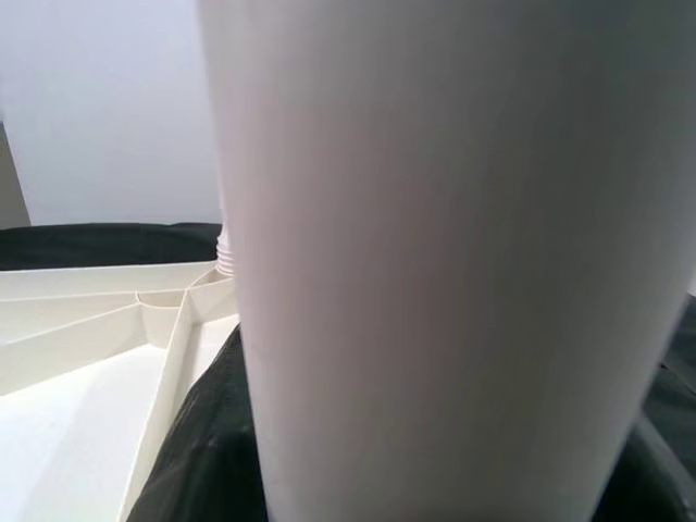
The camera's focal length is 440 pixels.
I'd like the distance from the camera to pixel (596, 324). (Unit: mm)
50 mm

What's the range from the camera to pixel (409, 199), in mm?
43 mm

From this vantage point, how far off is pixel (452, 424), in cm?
5 cm

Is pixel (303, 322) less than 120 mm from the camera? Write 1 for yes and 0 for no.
1

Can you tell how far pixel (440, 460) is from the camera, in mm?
57 mm

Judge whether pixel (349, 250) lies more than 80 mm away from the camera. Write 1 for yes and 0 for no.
0

